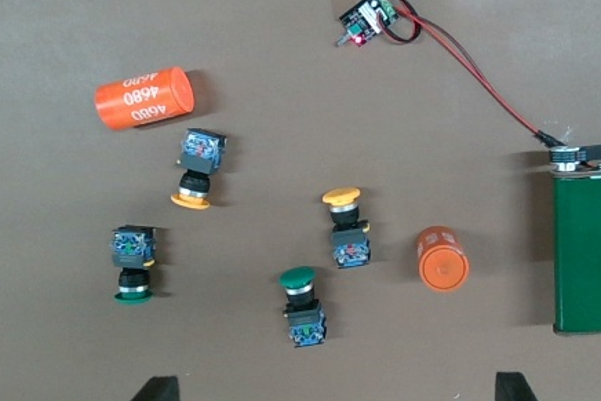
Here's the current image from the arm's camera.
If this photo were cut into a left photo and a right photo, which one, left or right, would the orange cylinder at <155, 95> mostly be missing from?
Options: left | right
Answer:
right
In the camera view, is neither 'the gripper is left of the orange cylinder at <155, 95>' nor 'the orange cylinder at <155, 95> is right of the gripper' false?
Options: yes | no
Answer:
no
